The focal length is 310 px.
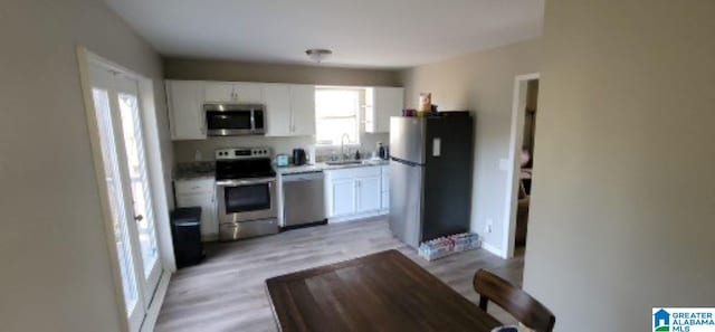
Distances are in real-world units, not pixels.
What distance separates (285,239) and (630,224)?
3.54 meters

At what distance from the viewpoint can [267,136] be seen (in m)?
4.61

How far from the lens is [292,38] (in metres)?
2.92

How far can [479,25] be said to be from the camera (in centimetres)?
254

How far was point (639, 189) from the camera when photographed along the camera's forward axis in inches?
55.1

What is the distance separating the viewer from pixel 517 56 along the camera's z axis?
124 inches

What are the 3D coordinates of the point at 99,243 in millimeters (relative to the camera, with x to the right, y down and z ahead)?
(-1337, 400, 1601)

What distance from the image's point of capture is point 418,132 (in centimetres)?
353

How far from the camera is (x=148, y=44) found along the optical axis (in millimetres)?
3068

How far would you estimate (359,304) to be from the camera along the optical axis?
1372mm

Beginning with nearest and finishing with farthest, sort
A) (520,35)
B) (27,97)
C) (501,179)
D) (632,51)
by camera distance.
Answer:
1. (27,97)
2. (632,51)
3. (520,35)
4. (501,179)

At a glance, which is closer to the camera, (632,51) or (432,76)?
(632,51)

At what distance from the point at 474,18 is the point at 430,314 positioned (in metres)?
2.14

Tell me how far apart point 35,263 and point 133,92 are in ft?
6.73

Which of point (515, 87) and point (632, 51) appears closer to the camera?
point (632, 51)

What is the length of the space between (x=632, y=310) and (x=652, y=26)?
1288mm

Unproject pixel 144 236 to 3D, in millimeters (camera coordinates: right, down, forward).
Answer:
(-1934, 640, 2801)

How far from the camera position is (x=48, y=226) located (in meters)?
1.15

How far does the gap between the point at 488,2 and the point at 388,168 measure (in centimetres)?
307

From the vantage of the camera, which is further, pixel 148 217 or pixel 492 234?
pixel 492 234

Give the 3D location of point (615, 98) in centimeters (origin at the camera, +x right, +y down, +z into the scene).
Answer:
(121, -32, 145)

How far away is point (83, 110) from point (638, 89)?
260cm

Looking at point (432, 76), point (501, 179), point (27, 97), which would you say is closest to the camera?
point (27, 97)
